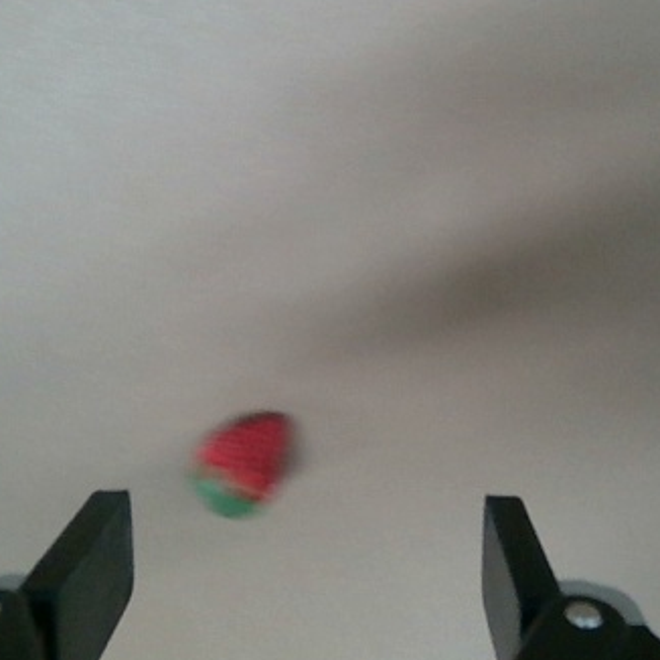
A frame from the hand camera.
> Edge to edge, how wide is the strawberry, in cm? Tell me briefly.
I'd put it at 3.4 cm.
